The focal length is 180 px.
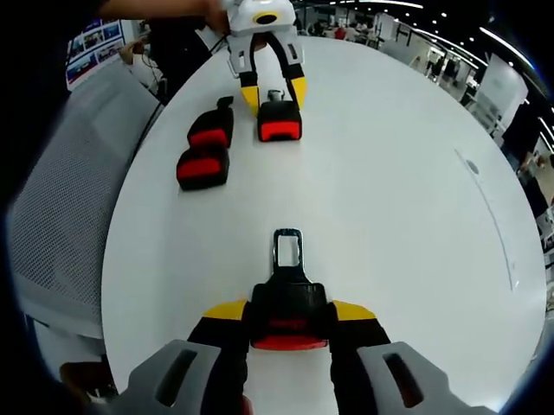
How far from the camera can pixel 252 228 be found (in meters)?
0.160

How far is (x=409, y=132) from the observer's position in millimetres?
237

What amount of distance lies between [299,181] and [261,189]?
3.9 cm

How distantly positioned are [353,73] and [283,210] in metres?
0.493

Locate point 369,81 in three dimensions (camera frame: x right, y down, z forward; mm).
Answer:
(228, -348, 348)

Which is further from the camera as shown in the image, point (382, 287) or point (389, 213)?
point (389, 213)

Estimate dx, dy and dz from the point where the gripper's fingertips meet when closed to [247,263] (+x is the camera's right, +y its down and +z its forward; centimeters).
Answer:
(-3.3, -2.1, 2.0)

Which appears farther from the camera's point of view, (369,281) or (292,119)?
(292,119)

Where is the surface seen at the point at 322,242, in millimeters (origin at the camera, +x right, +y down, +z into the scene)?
(34, 24, 153)

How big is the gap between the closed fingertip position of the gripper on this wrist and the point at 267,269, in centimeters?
2.9

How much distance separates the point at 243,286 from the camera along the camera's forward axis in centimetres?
13.6

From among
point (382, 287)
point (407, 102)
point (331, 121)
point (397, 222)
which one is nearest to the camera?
point (382, 287)

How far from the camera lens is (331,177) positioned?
0.609 feet

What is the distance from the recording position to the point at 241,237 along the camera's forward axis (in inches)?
6.13

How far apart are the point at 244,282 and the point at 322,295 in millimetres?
62

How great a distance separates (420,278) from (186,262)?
0.219 meters

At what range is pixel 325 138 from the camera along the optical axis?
21.7 cm

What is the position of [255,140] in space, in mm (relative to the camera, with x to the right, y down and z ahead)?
(-33, -92, 216)

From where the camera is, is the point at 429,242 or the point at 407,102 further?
the point at 407,102

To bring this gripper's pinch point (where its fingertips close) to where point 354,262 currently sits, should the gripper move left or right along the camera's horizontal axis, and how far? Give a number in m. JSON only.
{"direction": "right", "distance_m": 0.057}

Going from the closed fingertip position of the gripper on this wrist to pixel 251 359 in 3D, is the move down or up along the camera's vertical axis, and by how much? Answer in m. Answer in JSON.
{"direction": "down", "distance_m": 0.050}

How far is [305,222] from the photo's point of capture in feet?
0.531

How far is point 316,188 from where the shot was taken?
179 mm

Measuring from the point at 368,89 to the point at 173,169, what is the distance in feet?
1.391

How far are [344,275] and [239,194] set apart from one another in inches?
4.82

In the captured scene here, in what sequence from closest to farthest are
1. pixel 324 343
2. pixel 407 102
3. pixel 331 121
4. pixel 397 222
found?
pixel 324 343 < pixel 397 222 < pixel 331 121 < pixel 407 102

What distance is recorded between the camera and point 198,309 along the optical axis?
0.125 metres
